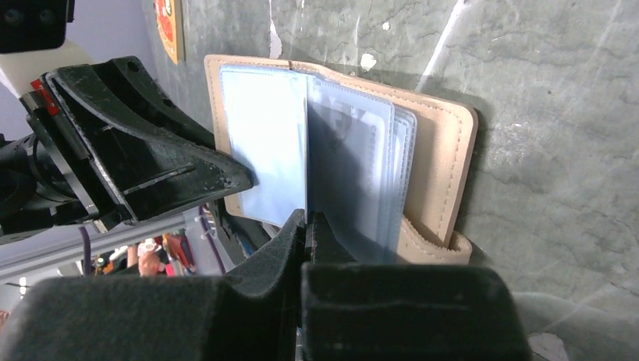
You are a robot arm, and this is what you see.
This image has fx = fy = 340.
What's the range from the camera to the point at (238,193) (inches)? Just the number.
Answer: 8.4
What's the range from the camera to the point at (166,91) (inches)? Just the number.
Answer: 22.6
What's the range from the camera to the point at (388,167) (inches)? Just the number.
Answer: 4.5
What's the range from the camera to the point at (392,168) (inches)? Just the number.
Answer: 4.5
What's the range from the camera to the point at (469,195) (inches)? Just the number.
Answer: 4.0
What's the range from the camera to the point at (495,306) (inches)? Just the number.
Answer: 1.2
